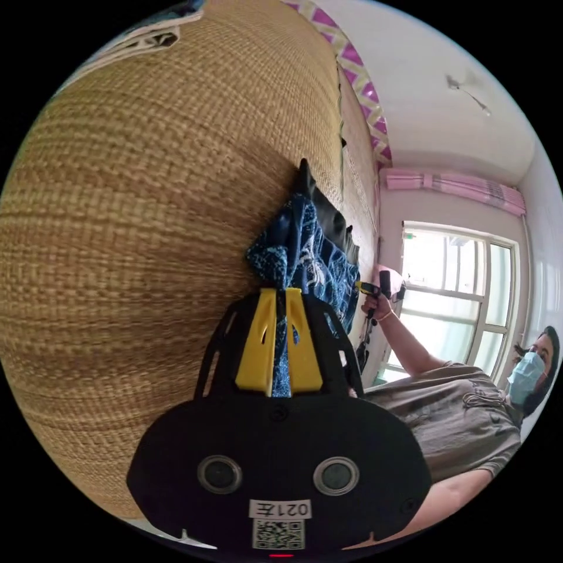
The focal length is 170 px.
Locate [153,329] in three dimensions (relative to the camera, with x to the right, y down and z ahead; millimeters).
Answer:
(-82, 28, 84)

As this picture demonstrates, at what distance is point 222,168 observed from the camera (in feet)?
0.335

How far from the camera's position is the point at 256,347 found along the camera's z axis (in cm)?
7.8

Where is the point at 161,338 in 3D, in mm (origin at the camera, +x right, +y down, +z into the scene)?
(-80, 34, 88)

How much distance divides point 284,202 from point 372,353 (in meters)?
1.825

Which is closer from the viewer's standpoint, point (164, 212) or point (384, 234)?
point (164, 212)

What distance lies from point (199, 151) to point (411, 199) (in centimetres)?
206.8

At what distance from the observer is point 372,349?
151.0cm

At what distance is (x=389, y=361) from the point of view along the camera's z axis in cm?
142.9

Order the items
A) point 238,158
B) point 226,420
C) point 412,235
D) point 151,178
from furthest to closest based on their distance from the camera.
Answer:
1. point 412,235
2. point 238,158
3. point 151,178
4. point 226,420

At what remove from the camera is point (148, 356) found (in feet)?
0.263

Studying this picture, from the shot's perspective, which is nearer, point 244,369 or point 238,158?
point 244,369

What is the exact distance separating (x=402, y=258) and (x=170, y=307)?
1878 millimetres

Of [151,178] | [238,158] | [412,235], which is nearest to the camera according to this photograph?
[151,178]

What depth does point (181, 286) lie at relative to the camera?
98mm

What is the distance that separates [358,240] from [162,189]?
0.614 m

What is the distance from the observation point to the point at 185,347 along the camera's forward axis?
0.339 ft

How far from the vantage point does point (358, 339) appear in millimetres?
1037

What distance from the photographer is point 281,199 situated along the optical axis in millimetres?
167

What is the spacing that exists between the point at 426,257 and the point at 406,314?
66.0cm

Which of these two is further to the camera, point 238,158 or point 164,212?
point 238,158

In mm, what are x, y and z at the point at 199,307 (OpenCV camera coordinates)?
(-61, 15, 111)

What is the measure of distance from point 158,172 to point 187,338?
0.112 metres
